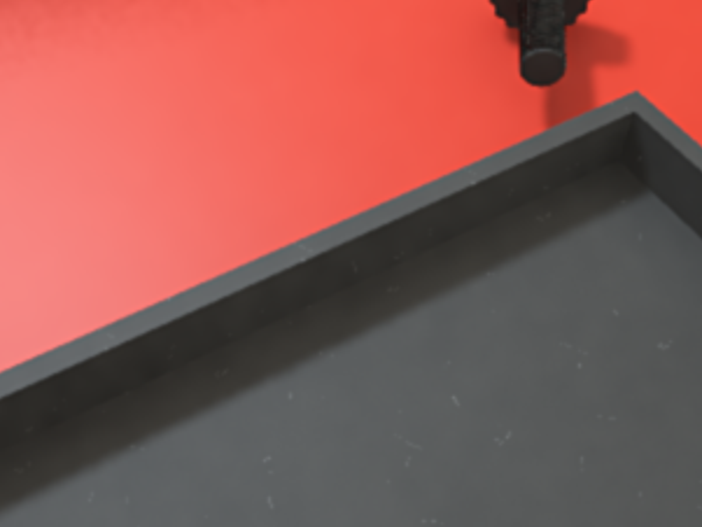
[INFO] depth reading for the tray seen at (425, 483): 7.8 inches
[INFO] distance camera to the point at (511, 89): 11.4 inches
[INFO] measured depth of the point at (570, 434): 8.1 inches
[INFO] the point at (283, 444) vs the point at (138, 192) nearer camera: the point at (283, 444)
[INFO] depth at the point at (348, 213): 10.1 inches
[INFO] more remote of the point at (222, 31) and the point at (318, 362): the point at (222, 31)
